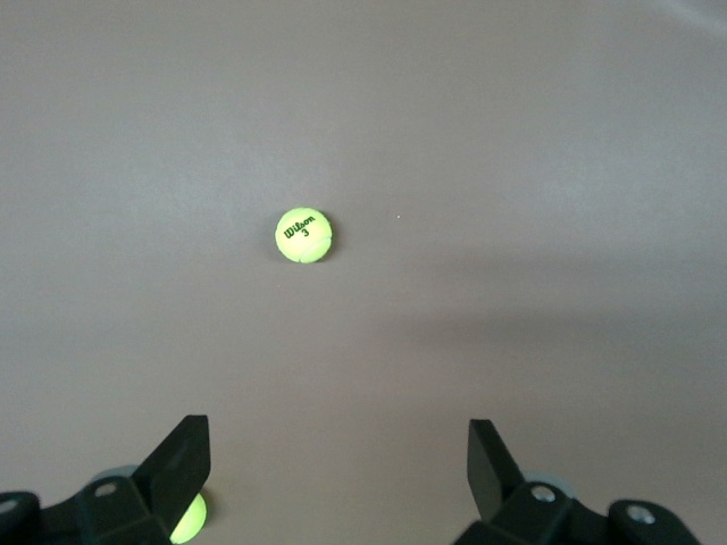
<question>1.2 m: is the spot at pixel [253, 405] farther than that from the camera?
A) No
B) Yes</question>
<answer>A)</answer>
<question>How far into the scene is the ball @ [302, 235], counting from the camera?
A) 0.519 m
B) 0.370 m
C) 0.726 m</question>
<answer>A)</answer>
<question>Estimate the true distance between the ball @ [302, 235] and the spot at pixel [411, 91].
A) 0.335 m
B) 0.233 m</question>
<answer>B)</answer>
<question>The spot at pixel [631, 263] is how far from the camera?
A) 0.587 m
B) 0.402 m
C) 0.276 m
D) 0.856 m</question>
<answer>A)</answer>
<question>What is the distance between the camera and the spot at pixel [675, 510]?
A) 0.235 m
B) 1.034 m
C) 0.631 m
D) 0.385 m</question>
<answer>C)</answer>
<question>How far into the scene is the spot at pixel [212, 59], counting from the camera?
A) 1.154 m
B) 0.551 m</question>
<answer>B)</answer>
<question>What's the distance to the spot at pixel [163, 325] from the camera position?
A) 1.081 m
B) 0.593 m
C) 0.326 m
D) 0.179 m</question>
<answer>B)</answer>
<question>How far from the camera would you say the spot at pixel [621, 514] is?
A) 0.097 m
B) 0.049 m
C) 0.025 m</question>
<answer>A)</answer>
